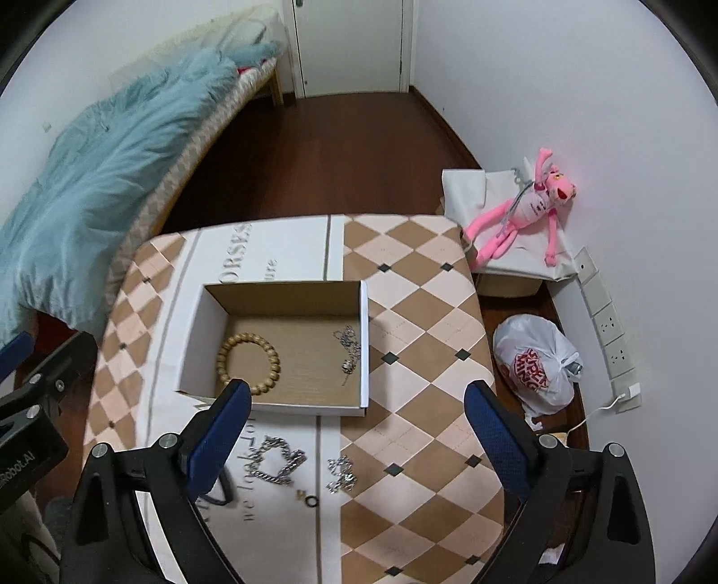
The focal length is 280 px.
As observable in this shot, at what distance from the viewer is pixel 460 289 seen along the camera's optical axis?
334mm

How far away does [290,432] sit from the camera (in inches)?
10.18

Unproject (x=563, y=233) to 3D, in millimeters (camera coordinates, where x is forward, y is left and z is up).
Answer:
(615, -594, 206)

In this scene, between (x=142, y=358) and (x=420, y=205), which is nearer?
(x=142, y=358)

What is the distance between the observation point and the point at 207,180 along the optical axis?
3.983ft

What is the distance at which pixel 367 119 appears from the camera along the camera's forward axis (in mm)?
1475

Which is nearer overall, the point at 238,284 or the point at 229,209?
the point at 238,284

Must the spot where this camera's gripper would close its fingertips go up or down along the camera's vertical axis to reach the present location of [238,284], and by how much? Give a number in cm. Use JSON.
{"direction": "up", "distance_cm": 5.8}

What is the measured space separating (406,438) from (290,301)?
18.8 centimetres

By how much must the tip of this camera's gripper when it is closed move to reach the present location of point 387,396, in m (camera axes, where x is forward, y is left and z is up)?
(0.146, -0.031, -0.058)

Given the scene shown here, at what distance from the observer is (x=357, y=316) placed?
318 mm

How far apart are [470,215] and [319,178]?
2.370 feet

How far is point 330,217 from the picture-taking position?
0.402 meters

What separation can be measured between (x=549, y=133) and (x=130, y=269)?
109.4 cm

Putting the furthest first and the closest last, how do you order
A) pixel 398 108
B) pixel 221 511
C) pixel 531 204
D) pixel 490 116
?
pixel 398 108
pixel 490 116
pixel 531 204
pixel 221 511

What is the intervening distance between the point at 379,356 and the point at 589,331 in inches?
25.73

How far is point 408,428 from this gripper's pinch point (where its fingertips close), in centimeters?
16.4

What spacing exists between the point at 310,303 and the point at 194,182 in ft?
4.668

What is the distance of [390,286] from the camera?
340mm

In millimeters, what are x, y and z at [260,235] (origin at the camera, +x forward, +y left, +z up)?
(390, 145, 105)

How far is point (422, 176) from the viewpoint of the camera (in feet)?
3.792

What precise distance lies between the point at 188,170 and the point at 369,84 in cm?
185.9

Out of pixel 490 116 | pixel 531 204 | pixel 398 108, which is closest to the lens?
pixel 531 204

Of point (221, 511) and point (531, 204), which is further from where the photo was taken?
point (531, 204)

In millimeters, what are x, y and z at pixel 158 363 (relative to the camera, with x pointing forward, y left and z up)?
(293, 264, -77)

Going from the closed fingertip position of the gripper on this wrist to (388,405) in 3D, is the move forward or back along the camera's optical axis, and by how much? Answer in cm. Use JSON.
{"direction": "forward", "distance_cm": 14.1}

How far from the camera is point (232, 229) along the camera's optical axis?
1.311ft
